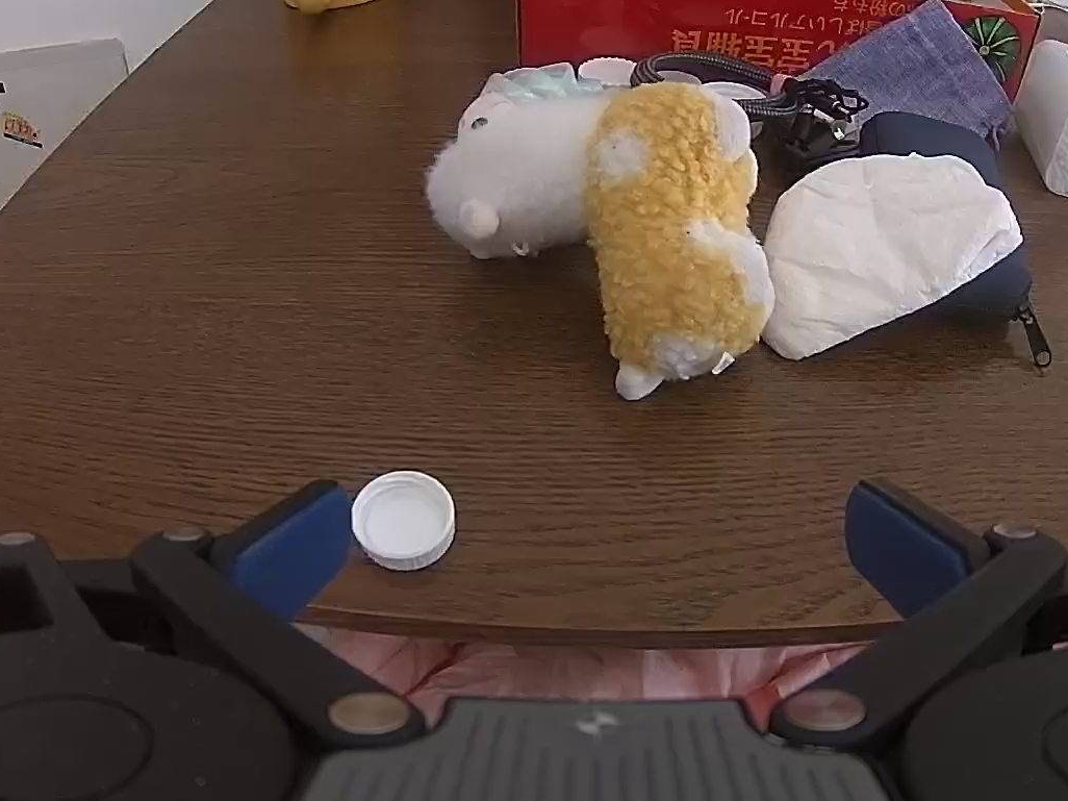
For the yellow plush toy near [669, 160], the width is 52 mm.
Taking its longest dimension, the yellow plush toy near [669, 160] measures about 99 mm.
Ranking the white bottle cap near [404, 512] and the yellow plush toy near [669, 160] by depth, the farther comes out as the yellow plush toy.
